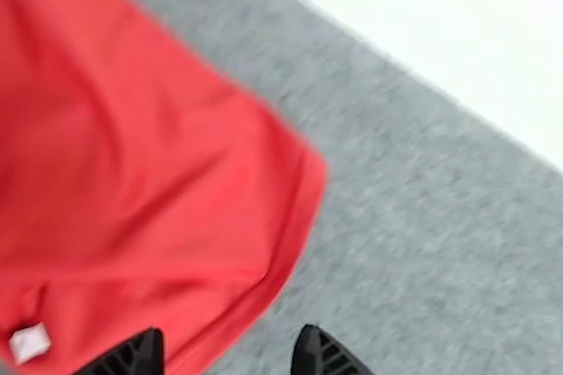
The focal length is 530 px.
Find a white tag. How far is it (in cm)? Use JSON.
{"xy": [27, 342], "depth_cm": 27.0}
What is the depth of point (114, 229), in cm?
30.0
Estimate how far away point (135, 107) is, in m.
0.329
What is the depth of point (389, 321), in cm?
33.5
